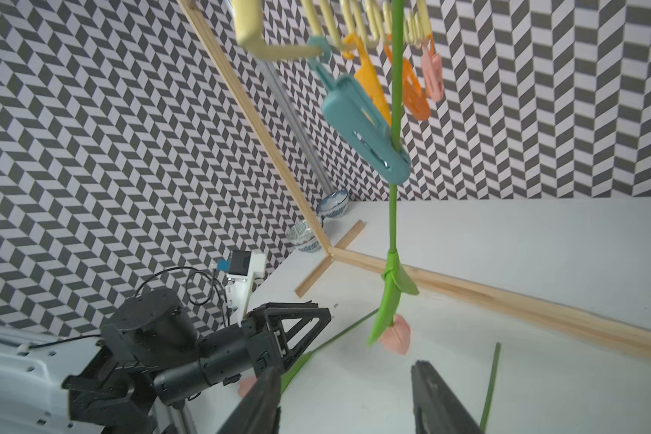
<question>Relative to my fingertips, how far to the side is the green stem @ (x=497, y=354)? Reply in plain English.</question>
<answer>22 centimeters right, approximately.</answer>
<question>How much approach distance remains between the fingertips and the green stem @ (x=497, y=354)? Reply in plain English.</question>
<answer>17 centimeters.</answer>
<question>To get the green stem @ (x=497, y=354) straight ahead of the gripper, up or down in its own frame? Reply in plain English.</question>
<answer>The gripper should go down.</answer>
